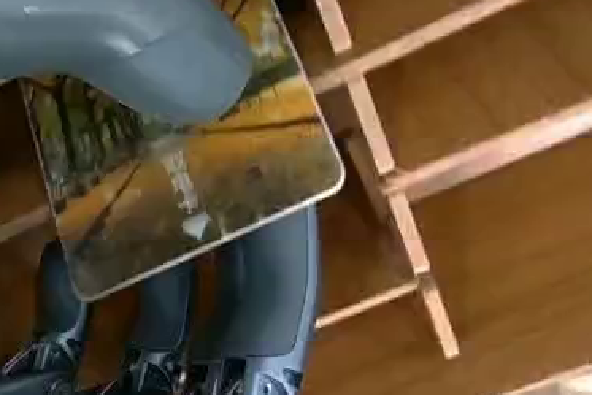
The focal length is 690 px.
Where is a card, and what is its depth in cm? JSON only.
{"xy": [188, 165], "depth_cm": 12.6}
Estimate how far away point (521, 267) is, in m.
0.17
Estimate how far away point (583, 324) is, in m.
0.16
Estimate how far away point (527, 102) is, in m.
0.14
